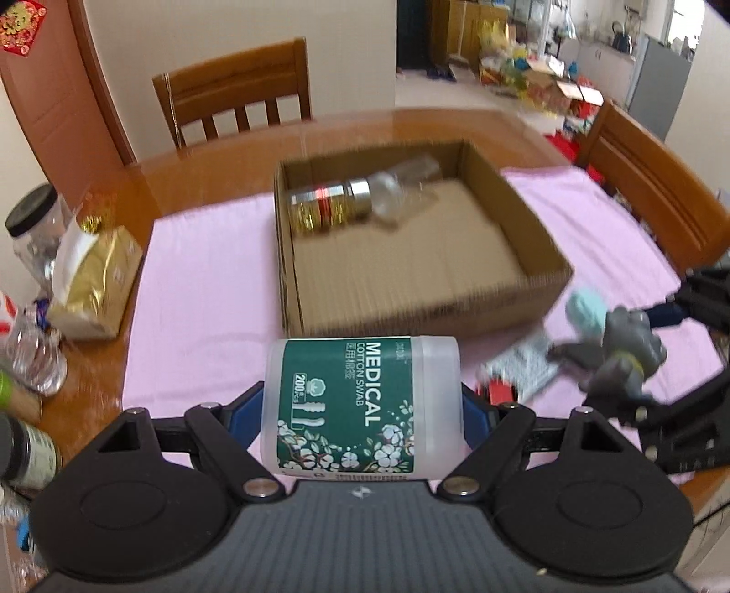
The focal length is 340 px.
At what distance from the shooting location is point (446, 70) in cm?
292.0

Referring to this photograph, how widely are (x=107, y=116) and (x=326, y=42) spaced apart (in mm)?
1391

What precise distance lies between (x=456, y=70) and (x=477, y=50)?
39.8cm

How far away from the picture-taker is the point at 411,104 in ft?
7.626

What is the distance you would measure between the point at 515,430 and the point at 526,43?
444.6 centimetres

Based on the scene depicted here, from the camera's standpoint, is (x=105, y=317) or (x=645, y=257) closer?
(x=105, y=317)

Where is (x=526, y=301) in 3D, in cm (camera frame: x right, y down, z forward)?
(14.4, -0.4, 27.1)

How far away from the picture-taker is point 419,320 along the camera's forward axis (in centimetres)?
25.3

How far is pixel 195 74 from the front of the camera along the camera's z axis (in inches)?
23.87

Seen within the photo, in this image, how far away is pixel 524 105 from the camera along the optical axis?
248.4 cm

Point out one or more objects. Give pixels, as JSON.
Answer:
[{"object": "glass jar", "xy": [361, 200]}, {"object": "cardboard box", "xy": [539, 278]}]

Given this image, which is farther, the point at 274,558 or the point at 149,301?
the point at 149,301

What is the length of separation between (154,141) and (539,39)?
3.949 meters

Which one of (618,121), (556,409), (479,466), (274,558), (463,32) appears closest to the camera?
(274,558)

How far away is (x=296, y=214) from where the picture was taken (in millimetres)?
359

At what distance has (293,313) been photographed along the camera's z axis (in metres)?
0.254

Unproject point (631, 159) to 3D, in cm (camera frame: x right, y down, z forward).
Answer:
(52.6, -28.5, 45.8)

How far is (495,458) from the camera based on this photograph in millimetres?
68
